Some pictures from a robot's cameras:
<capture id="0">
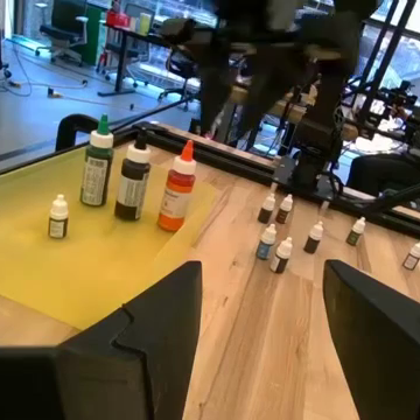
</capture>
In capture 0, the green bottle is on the left.
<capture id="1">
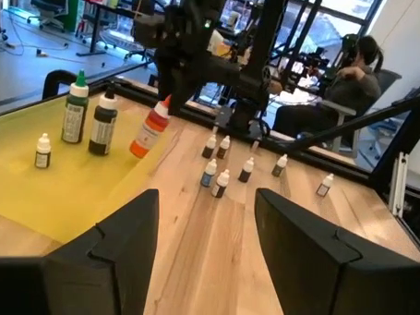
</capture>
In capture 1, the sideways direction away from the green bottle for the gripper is right.
